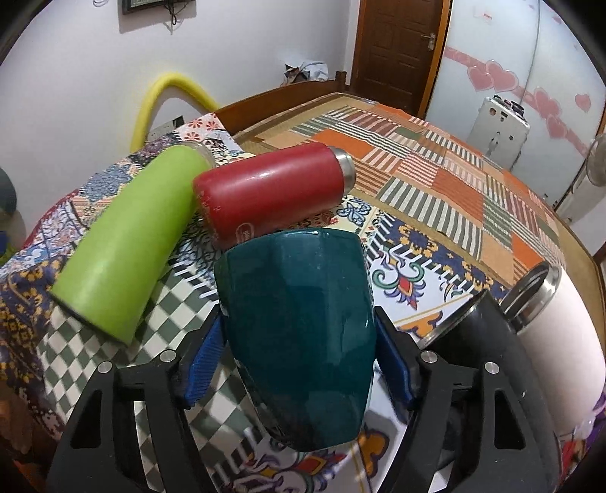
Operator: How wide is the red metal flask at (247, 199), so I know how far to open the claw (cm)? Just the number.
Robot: 5.6
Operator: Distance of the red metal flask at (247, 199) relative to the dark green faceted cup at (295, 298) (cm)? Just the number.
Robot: 8.9
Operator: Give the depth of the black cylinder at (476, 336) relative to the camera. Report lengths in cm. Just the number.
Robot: 7.6
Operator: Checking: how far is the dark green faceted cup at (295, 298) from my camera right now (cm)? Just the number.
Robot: 7.7
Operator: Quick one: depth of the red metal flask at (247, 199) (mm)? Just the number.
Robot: 144
